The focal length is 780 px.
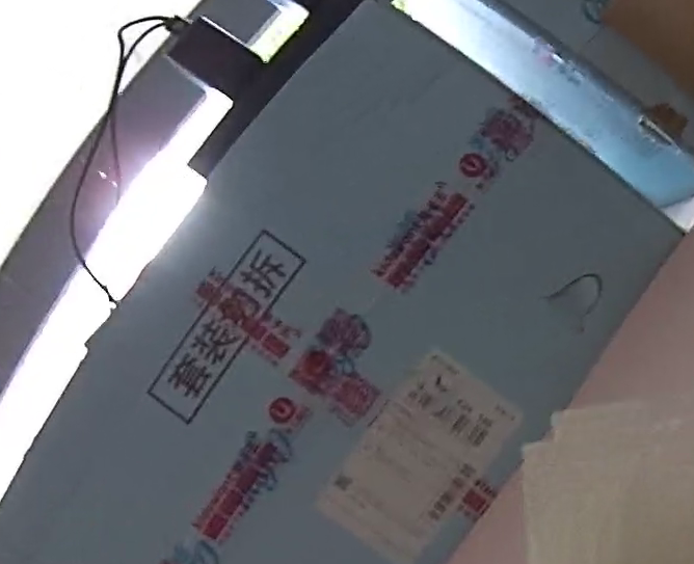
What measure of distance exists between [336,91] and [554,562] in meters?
0.41

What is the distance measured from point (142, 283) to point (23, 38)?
2.82 metres

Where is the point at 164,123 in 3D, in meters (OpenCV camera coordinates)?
(-0.928, -0.816, 3.790)

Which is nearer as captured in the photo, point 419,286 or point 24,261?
point 419,286

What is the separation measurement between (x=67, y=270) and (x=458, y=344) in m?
3.46

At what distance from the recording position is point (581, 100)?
0.57 meters

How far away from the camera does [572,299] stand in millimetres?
496

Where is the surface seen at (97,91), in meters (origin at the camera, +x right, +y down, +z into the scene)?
(-1.256, -0.974, 3.652)

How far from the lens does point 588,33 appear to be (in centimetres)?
51.7

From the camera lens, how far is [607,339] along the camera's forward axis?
1.613ft

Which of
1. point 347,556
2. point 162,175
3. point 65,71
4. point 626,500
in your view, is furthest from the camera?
point 162,175

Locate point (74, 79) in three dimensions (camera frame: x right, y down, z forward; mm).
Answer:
(-1300, -988, 3426)

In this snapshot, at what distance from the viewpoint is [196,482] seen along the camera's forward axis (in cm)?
49.1

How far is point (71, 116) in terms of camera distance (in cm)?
359.7

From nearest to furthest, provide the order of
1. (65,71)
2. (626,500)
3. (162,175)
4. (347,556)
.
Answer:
(626,500) → (347,556) → (65,71) → (162,175)

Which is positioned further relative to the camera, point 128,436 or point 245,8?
point 245,8

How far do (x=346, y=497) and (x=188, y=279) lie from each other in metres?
0.18

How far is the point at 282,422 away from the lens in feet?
1.62

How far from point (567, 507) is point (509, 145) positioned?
37.6 centimetres

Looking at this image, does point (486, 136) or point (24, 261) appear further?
point (24, 261)

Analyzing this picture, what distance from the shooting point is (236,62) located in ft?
1.79

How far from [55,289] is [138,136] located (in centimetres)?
83.9

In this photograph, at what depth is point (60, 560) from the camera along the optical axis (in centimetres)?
48.6
